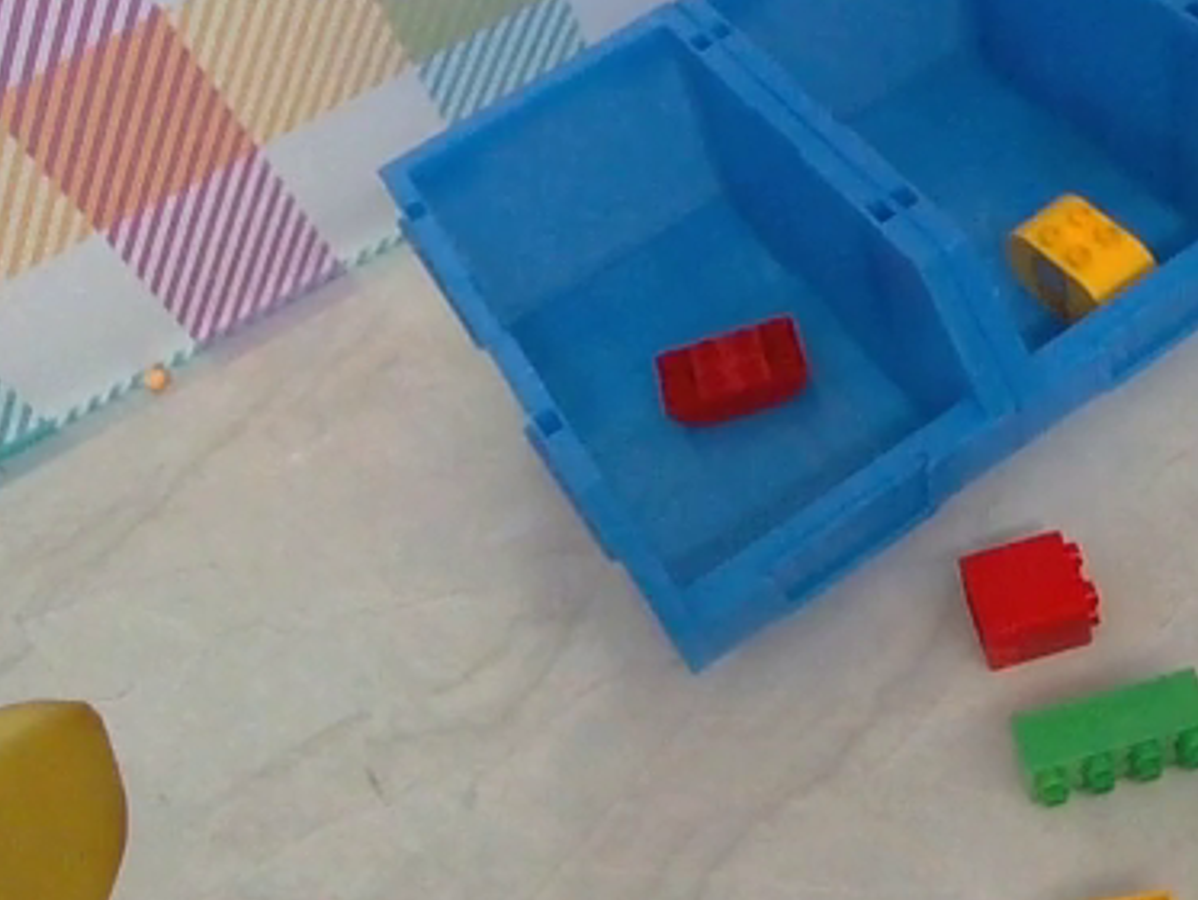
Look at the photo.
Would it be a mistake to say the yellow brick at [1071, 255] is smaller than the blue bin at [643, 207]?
no
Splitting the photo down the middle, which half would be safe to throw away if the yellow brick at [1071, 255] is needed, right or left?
left
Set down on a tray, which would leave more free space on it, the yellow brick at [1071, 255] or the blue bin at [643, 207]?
the yellow brick
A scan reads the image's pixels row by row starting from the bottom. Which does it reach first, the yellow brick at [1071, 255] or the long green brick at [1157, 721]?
the long green brick
